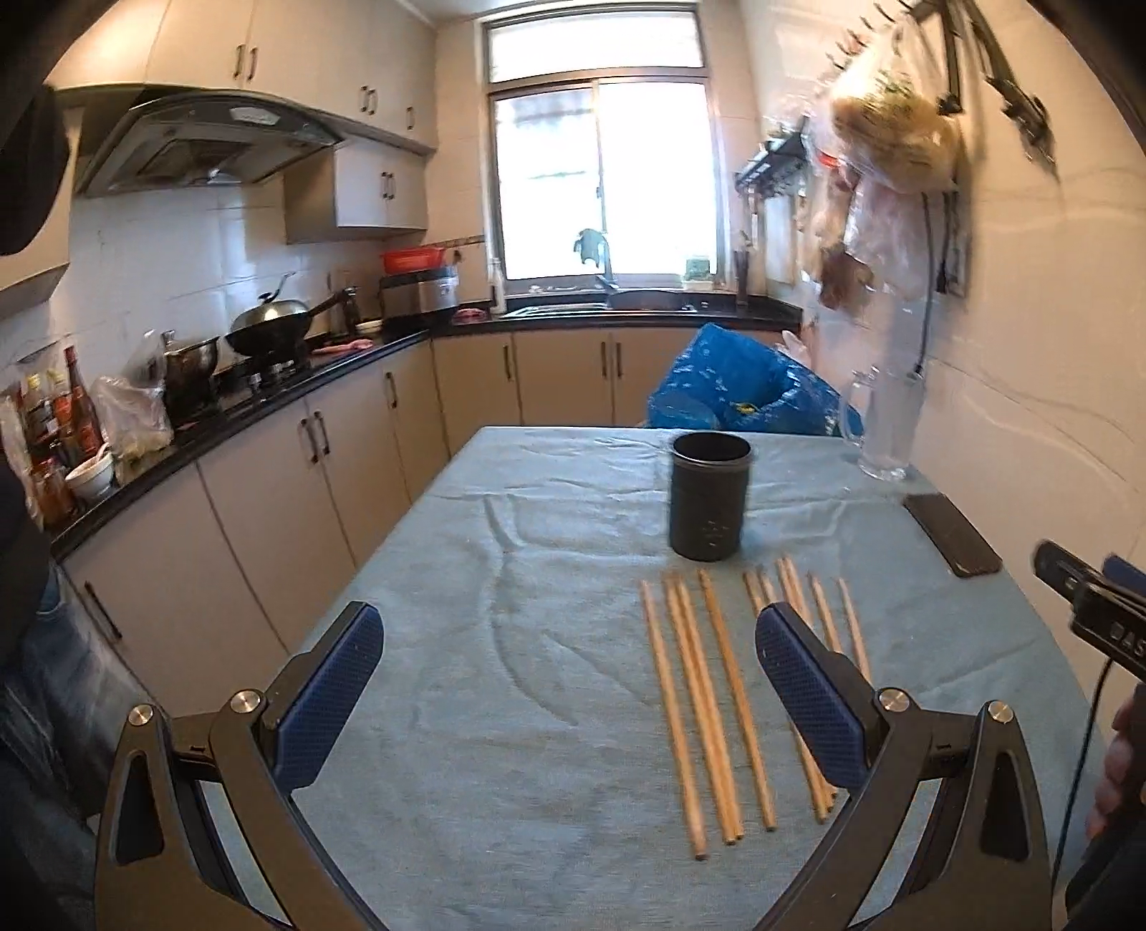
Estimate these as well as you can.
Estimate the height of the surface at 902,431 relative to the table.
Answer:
7.1 centimetres
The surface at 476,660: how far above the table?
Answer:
0.0 centimetres
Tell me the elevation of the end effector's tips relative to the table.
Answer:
16.4 centimetres
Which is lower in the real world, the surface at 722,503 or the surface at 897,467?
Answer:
the surface at 897,467
